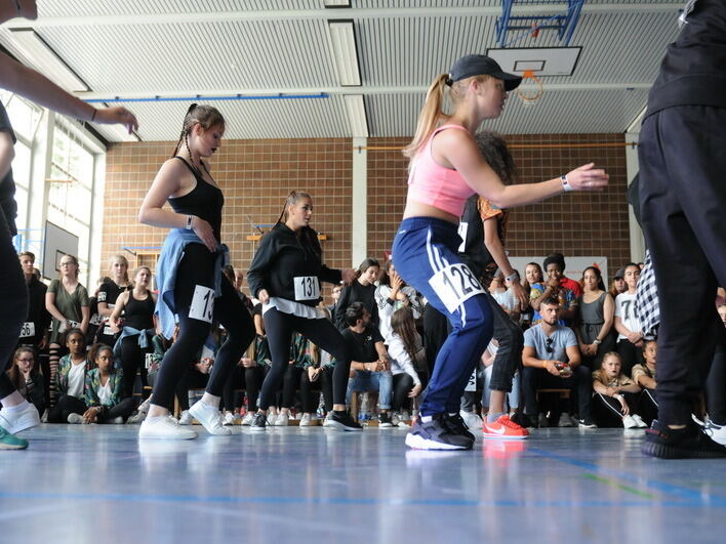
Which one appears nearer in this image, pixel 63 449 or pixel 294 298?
pixel 63 449

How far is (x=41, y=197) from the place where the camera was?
12.1 metres

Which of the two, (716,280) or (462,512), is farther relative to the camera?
(716,280)

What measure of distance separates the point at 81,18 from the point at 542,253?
28.2 feet

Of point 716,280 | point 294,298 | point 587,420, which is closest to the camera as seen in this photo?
point 716,280

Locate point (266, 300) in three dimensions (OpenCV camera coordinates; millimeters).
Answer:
(-581, 172, 4398)

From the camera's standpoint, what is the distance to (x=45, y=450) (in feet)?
7.50

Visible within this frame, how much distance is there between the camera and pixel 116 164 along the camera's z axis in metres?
14.4

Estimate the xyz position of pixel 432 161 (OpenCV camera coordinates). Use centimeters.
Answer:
(25, -41, 271)

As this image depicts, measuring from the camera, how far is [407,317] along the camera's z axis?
6777 mm

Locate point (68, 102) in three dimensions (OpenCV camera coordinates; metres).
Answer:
(-0.91, -0.52, 2.26)

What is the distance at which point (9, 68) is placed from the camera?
85.6 inches

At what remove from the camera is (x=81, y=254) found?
13.9 meters

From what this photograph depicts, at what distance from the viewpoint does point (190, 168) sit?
3.28 meters

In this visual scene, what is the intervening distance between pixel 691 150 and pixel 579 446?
1.34 meters

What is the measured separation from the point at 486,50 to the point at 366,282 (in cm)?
502

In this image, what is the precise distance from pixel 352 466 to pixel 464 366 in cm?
90

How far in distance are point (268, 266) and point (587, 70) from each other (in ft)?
28.3

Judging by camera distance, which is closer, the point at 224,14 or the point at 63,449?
the point at 63,449

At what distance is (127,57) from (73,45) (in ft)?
2.54

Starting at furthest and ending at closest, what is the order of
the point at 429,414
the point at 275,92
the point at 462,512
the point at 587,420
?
the point at 275,92 > the point at 587,420 > the point at 429,414 > the point at 462,512

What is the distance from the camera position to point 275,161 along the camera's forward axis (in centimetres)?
1425

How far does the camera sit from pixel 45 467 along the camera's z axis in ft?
5.55
